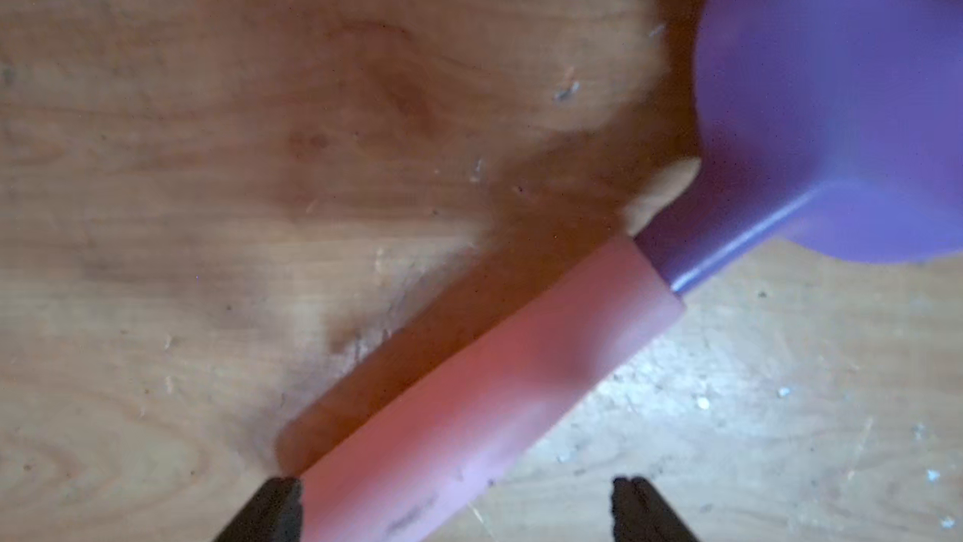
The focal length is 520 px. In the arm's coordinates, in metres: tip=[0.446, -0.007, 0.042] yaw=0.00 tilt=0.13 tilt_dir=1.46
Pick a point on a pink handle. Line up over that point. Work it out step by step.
Pink handle: at (434, 449)
Spot straight below the gripper: (449, 481)
Gap right in the picture ≈ -0.003 m
Gap up in the picture ≈ 0.006 m
Picture right, in the arm's axes = (cos(yaw), sin(yaw)) = (cos(0.00), sin(0.00)) = (1.000, 0.000)
Picture up, in the arm's axes = (-sin(yaw), cos(yaw)) = (0.000, 1.000)
Move = gap right * picture right + gap up * picture up = -0.003 * (1.000, 0.000) + 0.006 * (0.000, 1.000) = (-0.003, 0.006) m
Goal = tip + move = (0.446, -0.007) + (-0.003, 0.006) = (0.443, -0.001) m
Length of the move = sqrt((-0.003)^2 + 0.006^2) = 0.007 m
Lined up already (within 0.02 m)? 0.007 < 0.02, so yes
